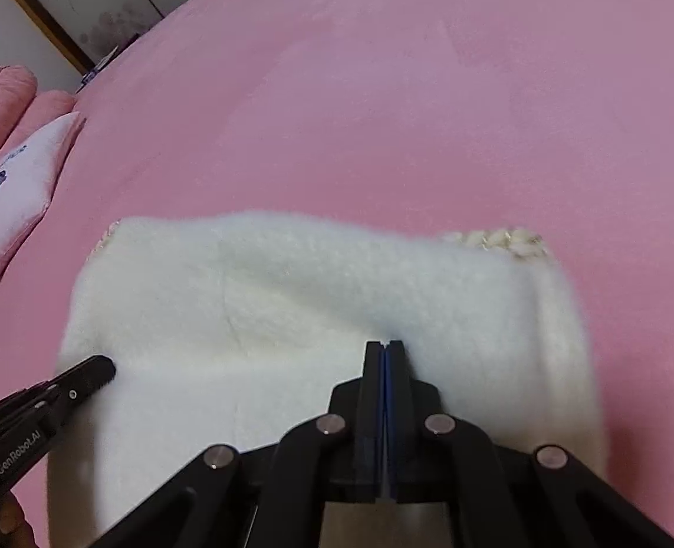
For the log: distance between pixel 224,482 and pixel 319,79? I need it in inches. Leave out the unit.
11.5
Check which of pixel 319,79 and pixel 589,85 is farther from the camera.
pixel 319,79
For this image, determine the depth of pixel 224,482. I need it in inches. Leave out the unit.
2.5
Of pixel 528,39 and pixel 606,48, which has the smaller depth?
pixel 606,48
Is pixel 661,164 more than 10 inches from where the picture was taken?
No
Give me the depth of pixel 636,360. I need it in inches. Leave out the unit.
4.0
